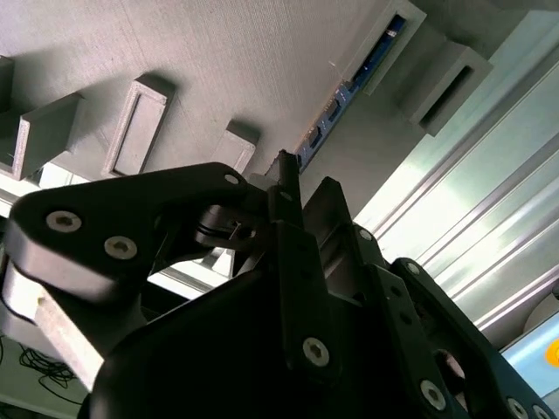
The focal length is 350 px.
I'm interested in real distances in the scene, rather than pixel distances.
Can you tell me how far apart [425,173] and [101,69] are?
0.177 metres

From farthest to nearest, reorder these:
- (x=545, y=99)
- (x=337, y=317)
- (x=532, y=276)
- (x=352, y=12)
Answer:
(x=532, y=276) → (x=545, y=99) → (x=352, y=12) → (x=337, y=317)

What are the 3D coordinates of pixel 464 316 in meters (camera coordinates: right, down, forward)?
(0.057, 0.033, 0.105)

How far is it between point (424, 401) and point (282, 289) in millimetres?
34

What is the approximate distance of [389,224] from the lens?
214 mm

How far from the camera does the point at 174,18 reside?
0.152 m

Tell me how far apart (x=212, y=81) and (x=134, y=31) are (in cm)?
4.0

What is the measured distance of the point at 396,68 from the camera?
0.160m

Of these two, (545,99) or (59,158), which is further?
(59,158)

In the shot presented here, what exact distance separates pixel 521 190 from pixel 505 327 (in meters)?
0.121

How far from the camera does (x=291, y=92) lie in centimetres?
16.8

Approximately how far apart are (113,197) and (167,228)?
0.055ft

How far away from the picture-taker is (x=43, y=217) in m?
0.068

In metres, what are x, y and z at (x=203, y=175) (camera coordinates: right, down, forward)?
(-0.023, -0.010, 0.106)

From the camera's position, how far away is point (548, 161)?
0.188 metres

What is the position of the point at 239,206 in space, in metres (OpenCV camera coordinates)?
(-0.012, 0.000, 0.108)

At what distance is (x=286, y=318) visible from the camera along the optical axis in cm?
6.9

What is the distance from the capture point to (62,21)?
155 millimetres

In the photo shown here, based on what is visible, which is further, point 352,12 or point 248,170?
point 248,170

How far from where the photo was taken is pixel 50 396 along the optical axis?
173.3cm

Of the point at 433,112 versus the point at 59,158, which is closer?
the point at 433,112

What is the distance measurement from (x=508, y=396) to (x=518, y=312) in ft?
0.686

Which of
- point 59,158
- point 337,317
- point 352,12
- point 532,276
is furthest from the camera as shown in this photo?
point 532,276
